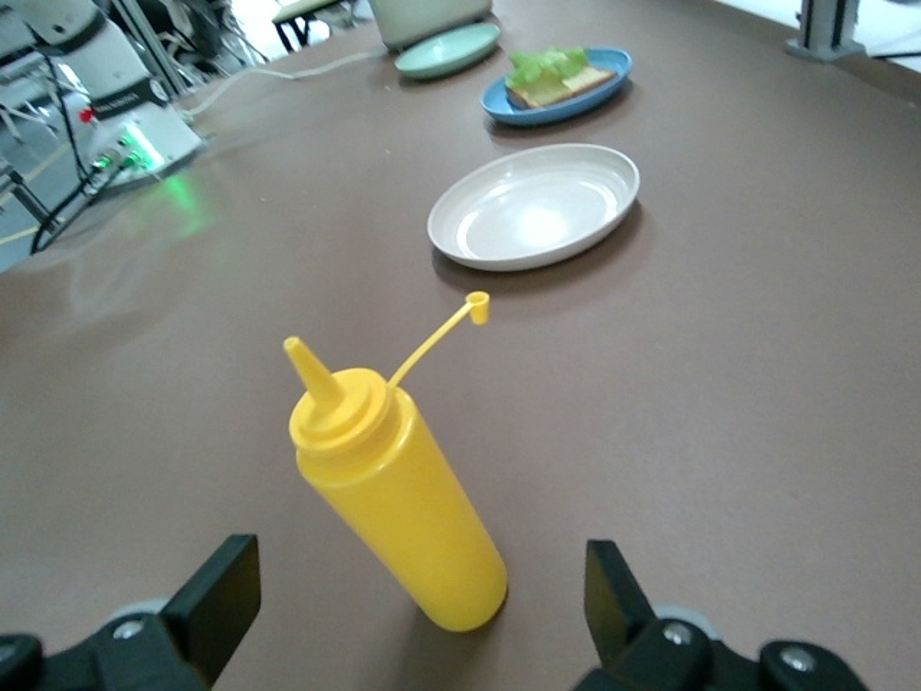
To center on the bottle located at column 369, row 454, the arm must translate left.
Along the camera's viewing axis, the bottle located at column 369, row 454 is 19 cm out.
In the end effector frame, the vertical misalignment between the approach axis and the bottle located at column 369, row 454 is 2 cm up.
